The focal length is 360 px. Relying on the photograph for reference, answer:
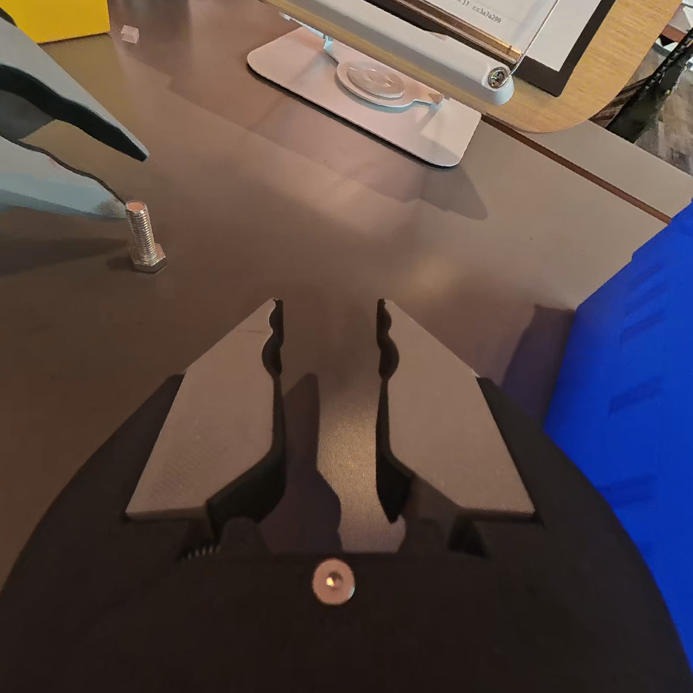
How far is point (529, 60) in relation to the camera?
0.762 ft

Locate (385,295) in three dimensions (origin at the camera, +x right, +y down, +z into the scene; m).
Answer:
(0.025, -0.033, 0.231)

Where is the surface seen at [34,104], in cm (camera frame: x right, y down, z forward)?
(-14.7, -11.4, 15.9)

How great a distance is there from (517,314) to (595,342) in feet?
0.18

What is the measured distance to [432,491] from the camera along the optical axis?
6.8 centimetres

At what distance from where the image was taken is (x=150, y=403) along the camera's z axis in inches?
3.25

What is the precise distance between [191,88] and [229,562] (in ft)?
1.17

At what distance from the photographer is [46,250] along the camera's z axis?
17.9cm

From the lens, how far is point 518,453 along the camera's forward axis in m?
0.08

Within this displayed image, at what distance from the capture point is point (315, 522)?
0.507 ft

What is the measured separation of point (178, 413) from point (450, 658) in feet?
0.22

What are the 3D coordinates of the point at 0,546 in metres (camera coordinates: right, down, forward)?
(-0.120, 0.069, 0.121)

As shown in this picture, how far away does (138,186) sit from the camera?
21.7 cm

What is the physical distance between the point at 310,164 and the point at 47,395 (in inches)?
9.15

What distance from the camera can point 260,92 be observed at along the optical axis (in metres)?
0.31

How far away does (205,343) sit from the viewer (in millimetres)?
179

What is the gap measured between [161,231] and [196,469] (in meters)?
0.18
